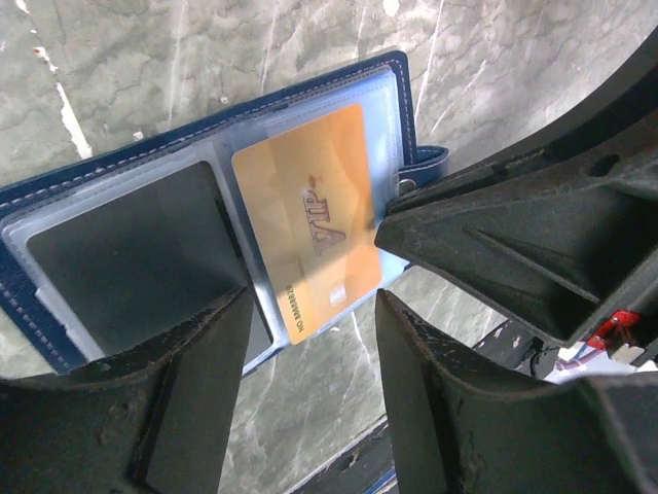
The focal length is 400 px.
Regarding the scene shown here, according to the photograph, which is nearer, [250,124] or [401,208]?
[250,124]

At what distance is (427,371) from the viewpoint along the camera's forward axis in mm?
76

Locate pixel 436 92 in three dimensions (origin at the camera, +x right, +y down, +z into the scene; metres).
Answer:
(0.049, -0.071, 0.181)

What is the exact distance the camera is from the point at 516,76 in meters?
0.211

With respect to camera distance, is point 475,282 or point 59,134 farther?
point 475,282

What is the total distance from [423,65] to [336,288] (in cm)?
10.2

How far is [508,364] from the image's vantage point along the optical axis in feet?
1.127

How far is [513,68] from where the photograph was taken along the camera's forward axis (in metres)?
0.207

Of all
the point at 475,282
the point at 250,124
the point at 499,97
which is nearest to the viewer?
the point at 250,124

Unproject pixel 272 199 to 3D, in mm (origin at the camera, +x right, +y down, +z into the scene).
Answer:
(-19, -17, 139)

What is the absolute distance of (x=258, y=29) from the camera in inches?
4.97

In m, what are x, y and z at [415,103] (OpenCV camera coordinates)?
(0.038, -0.064, 0.176)

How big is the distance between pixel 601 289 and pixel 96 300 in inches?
6.14

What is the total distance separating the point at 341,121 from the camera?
0.144m

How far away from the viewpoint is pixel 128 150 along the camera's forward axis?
0.113 metres

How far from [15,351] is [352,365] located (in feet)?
0.489

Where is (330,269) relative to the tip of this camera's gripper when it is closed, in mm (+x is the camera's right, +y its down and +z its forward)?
(0, -11, 18)

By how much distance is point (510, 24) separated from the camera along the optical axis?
0.193 metres

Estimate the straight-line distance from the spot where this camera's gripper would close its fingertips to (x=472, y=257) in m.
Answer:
0.055

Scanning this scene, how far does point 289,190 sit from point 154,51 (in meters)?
0.057

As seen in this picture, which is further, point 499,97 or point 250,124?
point 499,97

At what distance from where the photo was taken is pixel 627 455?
30mm

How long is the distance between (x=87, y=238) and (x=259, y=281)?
5.9 centimetres

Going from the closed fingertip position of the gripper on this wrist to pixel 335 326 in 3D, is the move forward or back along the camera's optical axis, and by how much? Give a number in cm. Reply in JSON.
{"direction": "forward", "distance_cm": 4.9}

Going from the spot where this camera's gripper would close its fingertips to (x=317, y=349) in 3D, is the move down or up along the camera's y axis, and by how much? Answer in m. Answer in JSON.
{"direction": "down", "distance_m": 0.030}

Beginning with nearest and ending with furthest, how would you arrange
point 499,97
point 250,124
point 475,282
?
1. point 250,124
2. point 475,282
3. point 499,97

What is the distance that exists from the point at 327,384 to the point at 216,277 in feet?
0.336
